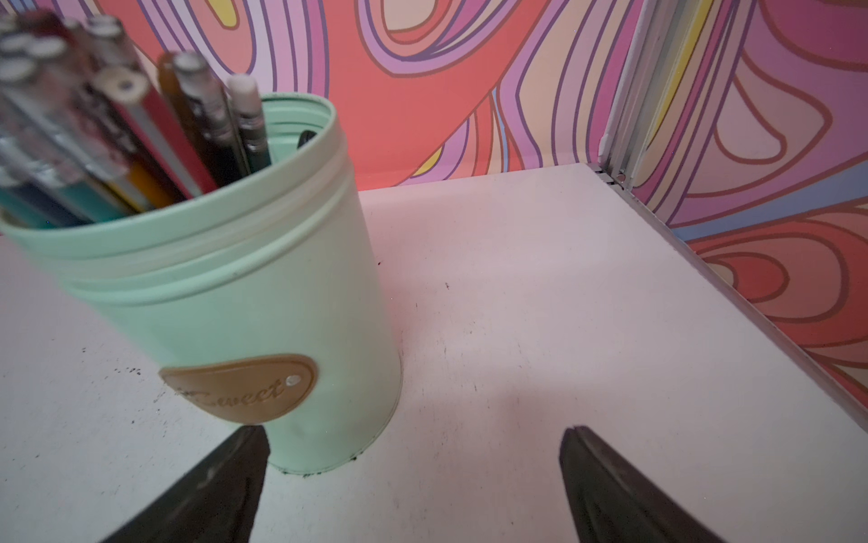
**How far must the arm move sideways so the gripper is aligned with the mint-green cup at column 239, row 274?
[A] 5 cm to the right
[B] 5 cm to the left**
B

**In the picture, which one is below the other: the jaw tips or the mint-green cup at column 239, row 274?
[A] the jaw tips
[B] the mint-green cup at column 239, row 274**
A

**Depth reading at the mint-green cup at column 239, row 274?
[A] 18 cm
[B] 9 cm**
B

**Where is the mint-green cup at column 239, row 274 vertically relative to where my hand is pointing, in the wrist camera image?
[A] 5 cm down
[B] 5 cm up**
B

